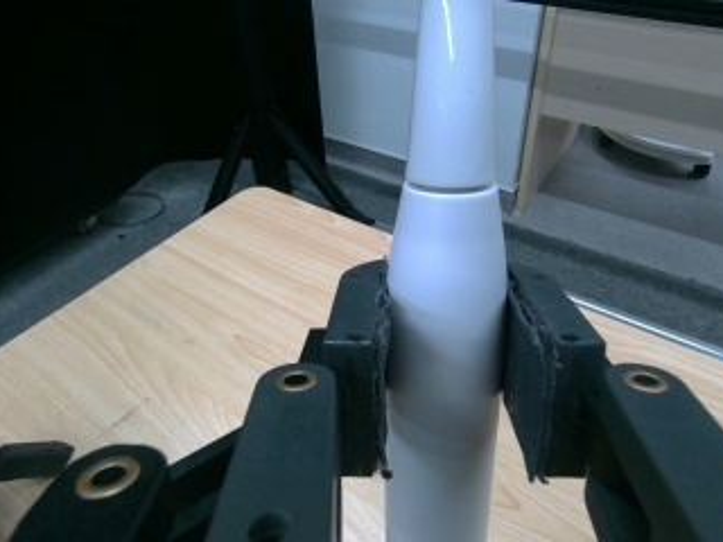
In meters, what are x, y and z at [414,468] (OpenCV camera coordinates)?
(0.011, 0.039, 0.097)

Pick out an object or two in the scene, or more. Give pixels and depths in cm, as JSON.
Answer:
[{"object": "toothbrush", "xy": [448, 281], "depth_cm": 8.2}]

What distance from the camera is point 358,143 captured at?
167.8 centimetres

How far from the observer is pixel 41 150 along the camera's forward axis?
1316mm

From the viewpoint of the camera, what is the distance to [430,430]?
9.2cm

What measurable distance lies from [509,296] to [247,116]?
1416 millimetres

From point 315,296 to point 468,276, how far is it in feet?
1.217

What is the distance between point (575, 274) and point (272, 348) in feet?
3.414

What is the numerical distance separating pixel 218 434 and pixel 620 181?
60.87 inches

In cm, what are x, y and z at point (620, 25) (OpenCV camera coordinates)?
(56.8, -53.9, 102.7)

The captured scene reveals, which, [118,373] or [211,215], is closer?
[118,373]

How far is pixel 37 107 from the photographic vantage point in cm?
126.5

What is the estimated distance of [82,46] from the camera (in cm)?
128.7

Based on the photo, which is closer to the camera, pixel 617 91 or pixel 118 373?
pixel 118 373

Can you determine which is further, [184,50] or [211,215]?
[184,50]

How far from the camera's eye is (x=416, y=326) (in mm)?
86

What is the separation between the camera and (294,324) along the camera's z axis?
426mm

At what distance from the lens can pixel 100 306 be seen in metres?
0.464
